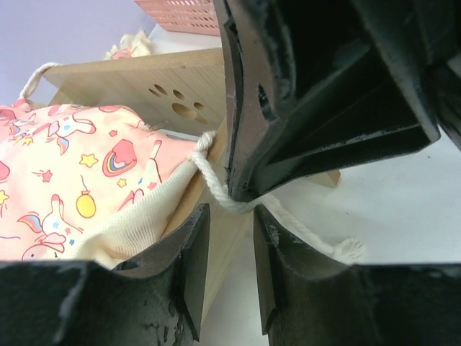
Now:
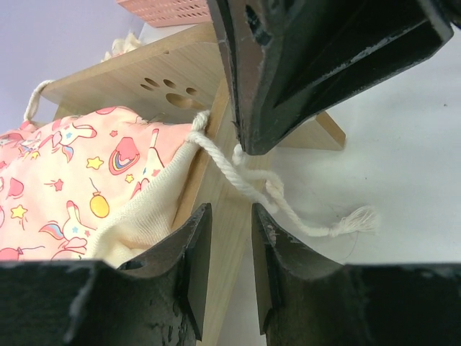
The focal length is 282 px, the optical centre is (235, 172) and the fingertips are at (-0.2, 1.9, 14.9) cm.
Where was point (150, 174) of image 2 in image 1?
[145, 186]
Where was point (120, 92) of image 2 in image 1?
[125, 91]
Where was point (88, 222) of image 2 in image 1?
[71, 220]
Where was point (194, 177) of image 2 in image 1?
[189, 195]
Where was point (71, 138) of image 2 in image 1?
[69, 131]
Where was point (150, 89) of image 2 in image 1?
[157, 95]
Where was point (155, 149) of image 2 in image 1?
[154, 161]
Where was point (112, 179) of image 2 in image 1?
[104, 181]
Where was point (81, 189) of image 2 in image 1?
[69, 185]
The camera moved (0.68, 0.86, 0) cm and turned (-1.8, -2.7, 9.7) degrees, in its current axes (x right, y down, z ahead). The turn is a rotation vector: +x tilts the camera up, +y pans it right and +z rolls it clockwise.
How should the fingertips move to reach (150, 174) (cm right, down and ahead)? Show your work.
Same point in image 1: (145, 186)
Lens distortion: small
Without the rotation = (145, 186) rotated by (1.8, 2.7, -9.7) degrees = (162, 191)
Parallax in y = 191 - 174 = 17 px
Pixels from centre = 191 - 172 = 19 px
Depth = (focal length * move down - pixels from centre * move ahead) / parallax = (282 * 0.86 - 19 * 0) / 17 = (242.52 - 0) / 17 = 242.52 / 17 = 14.3 cm
Right of the camera = (x - centre x) * depth / focal length = (150 - 235) * 14.3 / 282 = -4.3 cm
Down from the camera = (y - centre y) * depth / focal length = (174 - 172) * 14.3 / 282 = 0.1 cm
From the fingertips = (right, down, depth) - fingertips = (-4.3, 0.1, 14.3) - (-0.2, 1.9, 14.9) = (-4.1, -1.8, -0.6) cm
Would closing now pinch that exact spot? maybe
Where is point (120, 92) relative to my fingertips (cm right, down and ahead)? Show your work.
Same point in image 1: (125, 91)
Lens distortion: small
Without the rotation = (125, 91) rotated by (1.8, 2.7, -9.7) degrees = (127, 101)
Parallax in y = 101 - 92 = 9 px, too small to triangulate
Estimated depth ~ 25.9 cm
Right of the camera = (x - centre x) * depth / focal length = (120 - 235) * 25.9 / 282 = -10.6 cm
Down from the camera = (y - centre y) * depth / focal length = (92 - 172) * 25.9 / 282 = -7.3 cm
From the fingertips = (right, down, depth) - fingertips = (-10.6, -7.3, 25.9) - (-0.2, 1.9, 14.9) = (-10.4, -9.2, 11.0) cm
Would closing now pinch that exact spot? no
